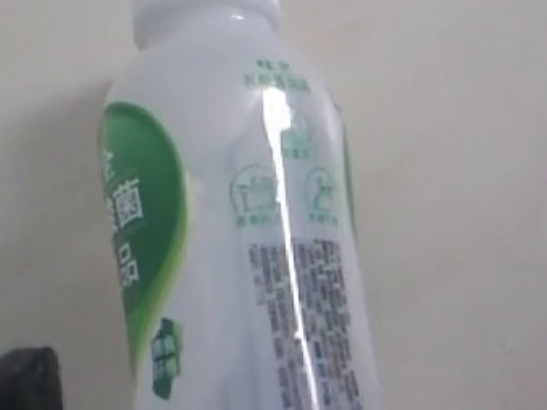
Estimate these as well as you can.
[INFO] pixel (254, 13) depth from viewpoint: 202 millimeters
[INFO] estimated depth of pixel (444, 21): 247 millimeters
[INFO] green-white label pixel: (255, 302)
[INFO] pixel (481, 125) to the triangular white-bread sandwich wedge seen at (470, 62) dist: not in frame
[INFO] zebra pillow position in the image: can't see any zebra pillow
